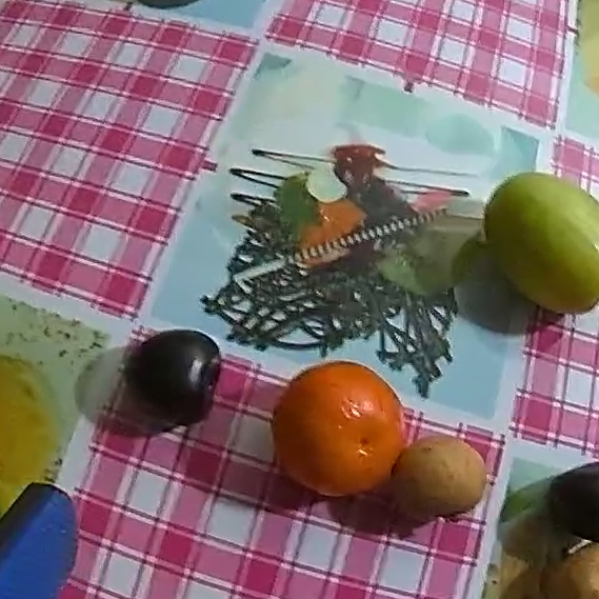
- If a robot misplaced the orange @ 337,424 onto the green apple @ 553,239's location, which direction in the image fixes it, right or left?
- Left
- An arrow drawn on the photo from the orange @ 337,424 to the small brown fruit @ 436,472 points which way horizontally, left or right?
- Right
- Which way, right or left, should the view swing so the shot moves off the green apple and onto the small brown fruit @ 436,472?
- Left
